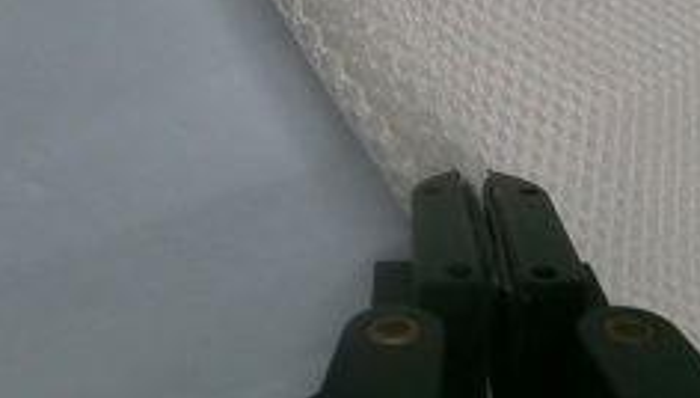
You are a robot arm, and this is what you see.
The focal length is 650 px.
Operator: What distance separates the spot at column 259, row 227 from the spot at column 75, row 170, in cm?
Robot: approximately 3.5 cm
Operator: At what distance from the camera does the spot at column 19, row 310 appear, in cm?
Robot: approximately 11.5 cm
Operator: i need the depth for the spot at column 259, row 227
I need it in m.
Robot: approximately 0.128 m
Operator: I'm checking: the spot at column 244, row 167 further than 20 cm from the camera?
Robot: nope
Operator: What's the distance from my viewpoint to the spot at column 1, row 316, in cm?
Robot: approximately 11.4 cm
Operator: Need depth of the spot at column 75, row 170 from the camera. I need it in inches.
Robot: approximately 4.8 in
